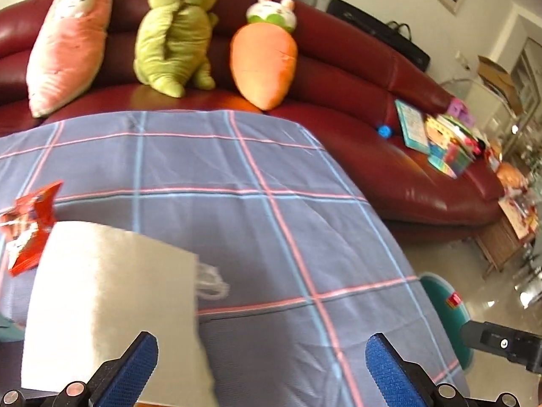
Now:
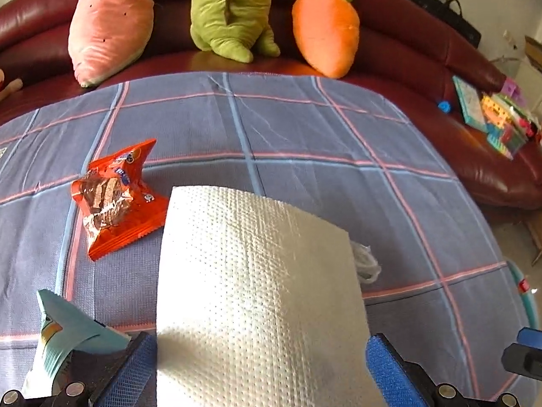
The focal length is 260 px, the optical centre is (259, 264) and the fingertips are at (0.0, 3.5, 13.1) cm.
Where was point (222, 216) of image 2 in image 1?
[78, 245]
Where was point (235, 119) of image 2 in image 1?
[137, 158]
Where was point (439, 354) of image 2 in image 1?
[301, 367]
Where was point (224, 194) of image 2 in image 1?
[85, 228]
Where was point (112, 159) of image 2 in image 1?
[31, 197]
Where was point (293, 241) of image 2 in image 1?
[127, 262]
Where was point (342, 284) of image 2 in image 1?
[168, 298]
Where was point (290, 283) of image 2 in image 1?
[111, 293]
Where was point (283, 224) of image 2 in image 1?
[124, 249]
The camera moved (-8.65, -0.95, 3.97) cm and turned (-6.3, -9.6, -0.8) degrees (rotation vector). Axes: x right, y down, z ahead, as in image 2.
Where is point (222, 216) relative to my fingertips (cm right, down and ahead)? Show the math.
In image 1: (78, 245)
Lens distortion: too large to triangulate
Depth by eye ~ 13.9 cm
Right of the camera = (x - centre x) * depth / focal length = (222 - 259) * 13.9 / 260 = -2.0 cm
Down from the camera = (y - centre y) * depth / focal length = (216 - 264) * 13.9 / 260 = -2.6 cm
From the fingertips = (right, down, depth) - fingertips = (-2.0, -2.6, 13.9) - (0.0, 3.5, 13.1) = (-2.0, -6.1, 0.8) cm
Would the fingertips close on that exact spot? no
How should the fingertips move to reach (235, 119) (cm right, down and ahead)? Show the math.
In image 1: (137, 158)
Lens distortion: too large to triangulate
Depth by eye ~ 28.4 cm
Right of the camera ~ -2.9 cm
Down from the camera ~ -17.8 cm
From the fingertips = (right, down, depth) - fingertips = (-2.9, -17.8, 28.4) - (0.0, 3.5, 13.1) = (-2.9, -21.3, 15.3) cm
Would the fingertips close on that exact spot? no
